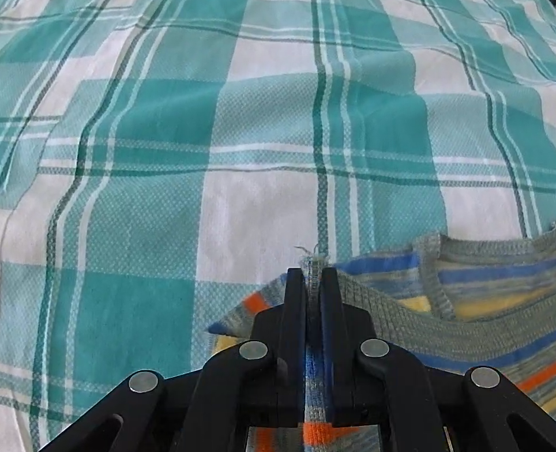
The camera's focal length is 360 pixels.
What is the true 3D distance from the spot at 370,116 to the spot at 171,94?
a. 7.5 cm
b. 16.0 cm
b.
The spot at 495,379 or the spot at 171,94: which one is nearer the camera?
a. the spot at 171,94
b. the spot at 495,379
b.
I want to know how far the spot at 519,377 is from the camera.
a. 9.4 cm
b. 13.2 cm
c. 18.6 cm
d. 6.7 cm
c.
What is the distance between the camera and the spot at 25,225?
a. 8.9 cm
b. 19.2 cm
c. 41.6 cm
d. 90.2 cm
b.
